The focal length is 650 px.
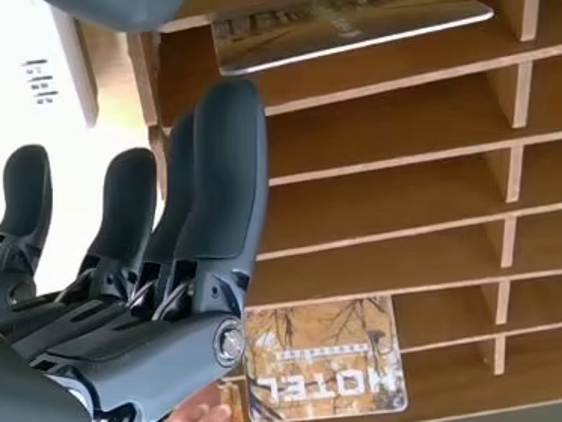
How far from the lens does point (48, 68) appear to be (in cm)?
21.4

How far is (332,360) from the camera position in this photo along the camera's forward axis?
22.8 centimetres

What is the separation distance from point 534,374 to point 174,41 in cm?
17.4

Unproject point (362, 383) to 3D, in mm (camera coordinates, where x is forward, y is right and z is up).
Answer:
(228, 26, -58)

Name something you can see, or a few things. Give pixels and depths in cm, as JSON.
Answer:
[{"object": "key card", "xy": [321, 357], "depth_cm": 22.9}]

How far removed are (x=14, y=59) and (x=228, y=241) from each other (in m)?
0.122

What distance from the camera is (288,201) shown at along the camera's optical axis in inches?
8.28

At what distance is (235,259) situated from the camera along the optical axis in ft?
0.444

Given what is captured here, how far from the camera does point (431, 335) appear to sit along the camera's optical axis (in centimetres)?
23.3

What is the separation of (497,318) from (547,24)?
99 millimetres

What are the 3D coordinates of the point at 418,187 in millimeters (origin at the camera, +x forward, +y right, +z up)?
(210, 41, 7)

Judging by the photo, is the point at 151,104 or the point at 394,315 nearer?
the point at 151,104

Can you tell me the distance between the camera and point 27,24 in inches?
7.78

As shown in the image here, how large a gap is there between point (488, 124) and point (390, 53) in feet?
0.119

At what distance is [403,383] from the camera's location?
0.748ft

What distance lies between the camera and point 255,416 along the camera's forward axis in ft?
0.736
